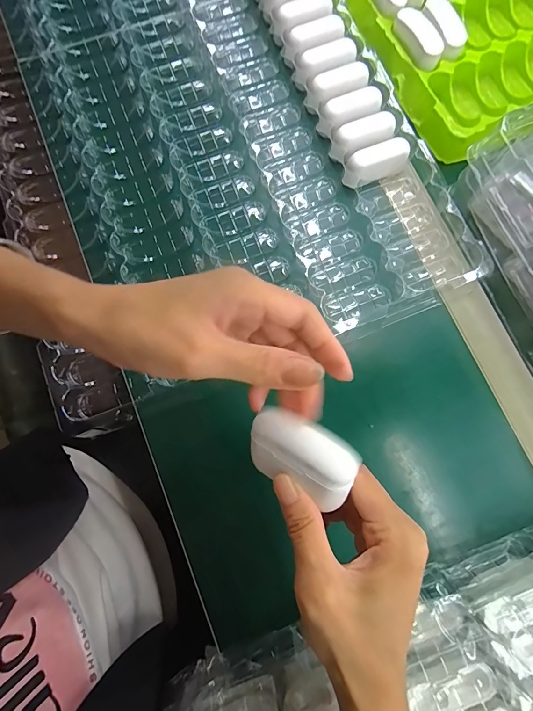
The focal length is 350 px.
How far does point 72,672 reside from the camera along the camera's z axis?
22.8 centimetres

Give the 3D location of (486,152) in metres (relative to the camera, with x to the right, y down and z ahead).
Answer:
(0.188, -0.173, 0.302)

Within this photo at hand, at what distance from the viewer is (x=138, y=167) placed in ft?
1.151

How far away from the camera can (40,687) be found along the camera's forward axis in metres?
0.210

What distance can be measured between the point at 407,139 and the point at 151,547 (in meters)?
0.499

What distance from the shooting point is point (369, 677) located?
0.169 meters

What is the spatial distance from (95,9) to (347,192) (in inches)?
13.24

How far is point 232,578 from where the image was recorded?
29.9cm

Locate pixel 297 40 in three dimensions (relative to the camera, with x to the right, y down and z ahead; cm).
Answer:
(3.1, -31.8, 35.7)

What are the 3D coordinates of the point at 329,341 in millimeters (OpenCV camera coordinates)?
(35, -8, 196)

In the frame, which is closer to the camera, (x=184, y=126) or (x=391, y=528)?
(x=391, y=528)

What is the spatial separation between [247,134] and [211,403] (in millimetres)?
273

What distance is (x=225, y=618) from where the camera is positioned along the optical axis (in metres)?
0.284

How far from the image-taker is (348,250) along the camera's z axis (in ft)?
1.112

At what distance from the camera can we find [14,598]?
8.72 inches

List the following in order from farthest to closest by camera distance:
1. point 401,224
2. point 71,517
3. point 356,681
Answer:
point 401,224
point 71,517
point 356,681

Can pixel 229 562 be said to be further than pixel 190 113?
No

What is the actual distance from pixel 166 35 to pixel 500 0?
14.35 inches

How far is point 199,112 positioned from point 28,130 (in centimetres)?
17.3

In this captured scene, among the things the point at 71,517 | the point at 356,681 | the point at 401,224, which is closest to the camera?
the point at 356,681

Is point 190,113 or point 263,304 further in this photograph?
point 190,113

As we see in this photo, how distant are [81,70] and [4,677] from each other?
19.96 inches

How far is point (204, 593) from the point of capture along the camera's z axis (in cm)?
29.5
